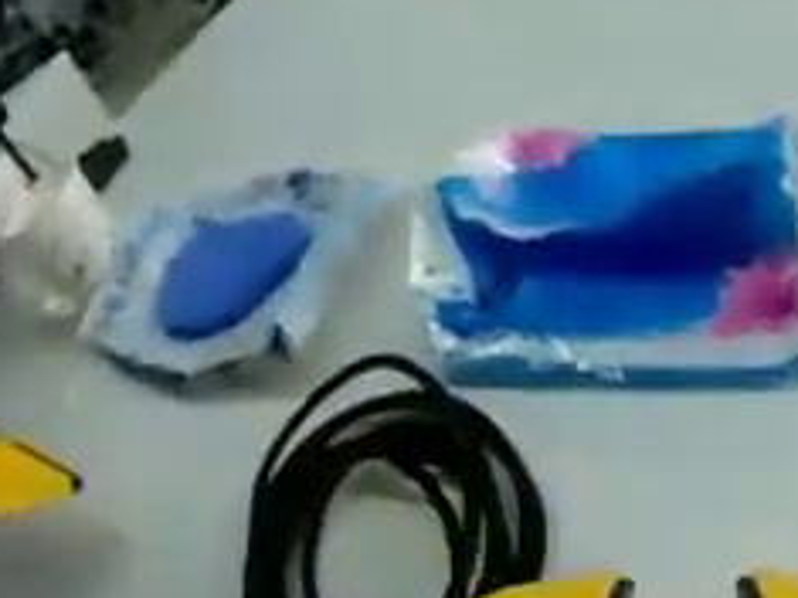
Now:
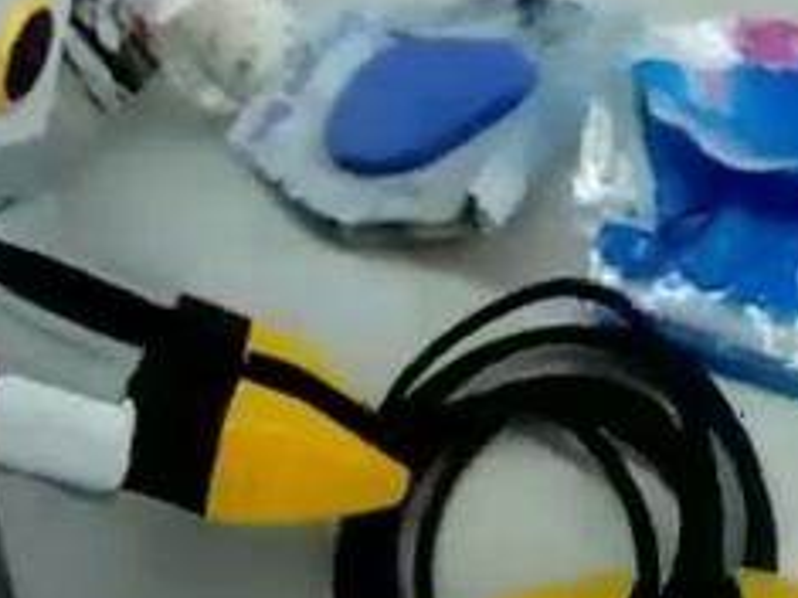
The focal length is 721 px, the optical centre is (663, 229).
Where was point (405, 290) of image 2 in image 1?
[243, 417]
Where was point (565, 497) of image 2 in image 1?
[381, 523]
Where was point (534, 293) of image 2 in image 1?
[333, 391]
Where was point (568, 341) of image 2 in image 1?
[362, 417]
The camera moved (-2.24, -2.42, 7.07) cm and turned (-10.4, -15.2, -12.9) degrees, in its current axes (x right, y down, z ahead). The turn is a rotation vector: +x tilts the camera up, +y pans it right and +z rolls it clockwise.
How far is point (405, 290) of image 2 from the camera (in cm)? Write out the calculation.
In image 1: (243, 417)
Lens distortion: too large to triangulate
Depth: about 21.8 cm
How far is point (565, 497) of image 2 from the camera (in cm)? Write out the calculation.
In image 1: (381, 523)
Lens distortion: too large to triangulate
Depth: about 15.5 cm
